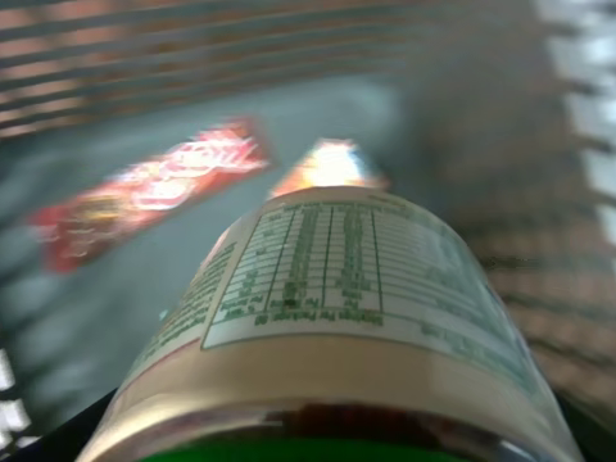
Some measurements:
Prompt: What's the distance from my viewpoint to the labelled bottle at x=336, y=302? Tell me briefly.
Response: Measured from the camera, the labelled bottle at x=336, y=302 is 62 mm away.

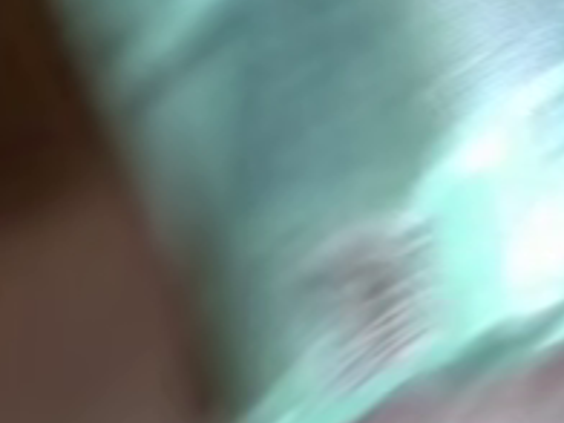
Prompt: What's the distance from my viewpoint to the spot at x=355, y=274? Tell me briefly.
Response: Measured from the camera, the spot at x=355, y=274 is 160 mm away.

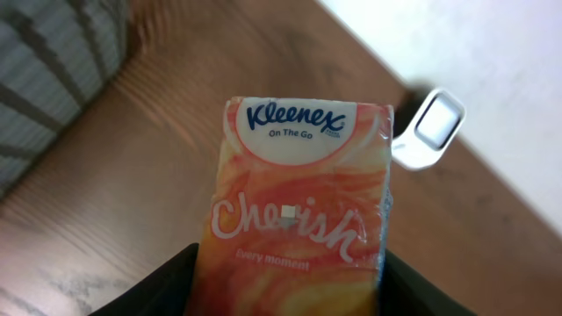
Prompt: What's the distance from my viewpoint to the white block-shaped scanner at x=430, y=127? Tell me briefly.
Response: Measured from the camera, the white block-shaped scanner at x=430, y=127 is 492 mm away.

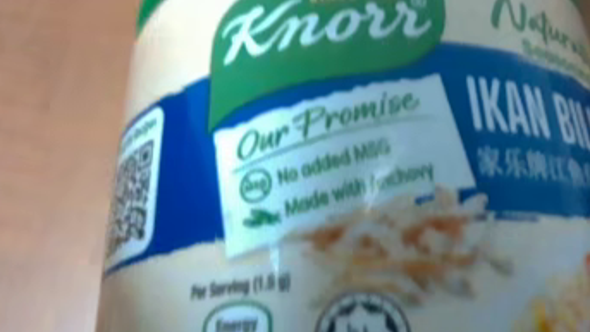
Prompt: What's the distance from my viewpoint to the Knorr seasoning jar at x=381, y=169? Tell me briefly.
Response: Measured from the camera, the Knorr seasoning jar at x=381, y=169 is 57 mm away.

